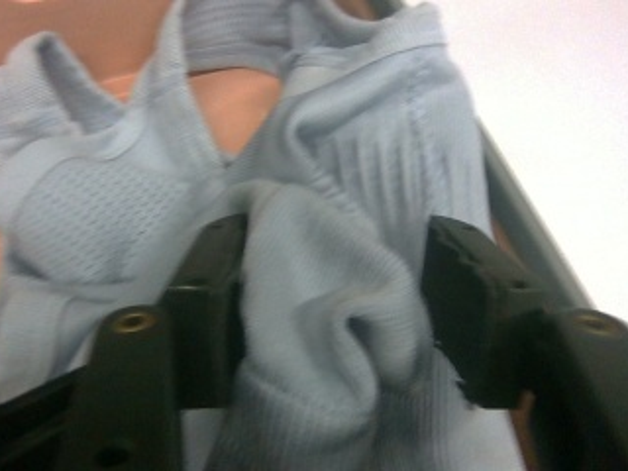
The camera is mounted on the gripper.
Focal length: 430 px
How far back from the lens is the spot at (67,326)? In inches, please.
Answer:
approximately 5.8 in
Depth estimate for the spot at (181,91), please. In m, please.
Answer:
approximately 0.181 m
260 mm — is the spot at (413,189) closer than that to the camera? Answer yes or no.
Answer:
yes
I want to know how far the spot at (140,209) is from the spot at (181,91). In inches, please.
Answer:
approximately 2.2 in
